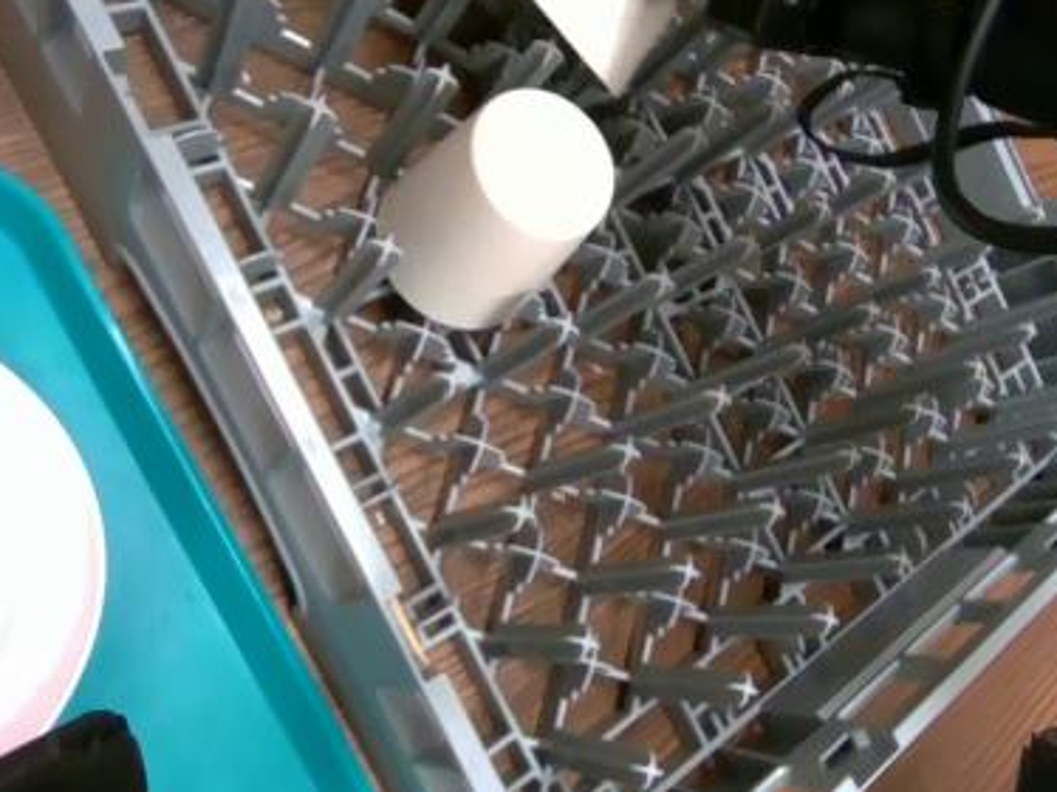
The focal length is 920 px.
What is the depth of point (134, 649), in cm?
33.9
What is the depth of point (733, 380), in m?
0.456
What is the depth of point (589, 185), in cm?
33.3
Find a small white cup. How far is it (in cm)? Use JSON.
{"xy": [495, 207], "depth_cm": 31.6}
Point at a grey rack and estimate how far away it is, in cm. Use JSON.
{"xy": [682, 519], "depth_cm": 44.8}
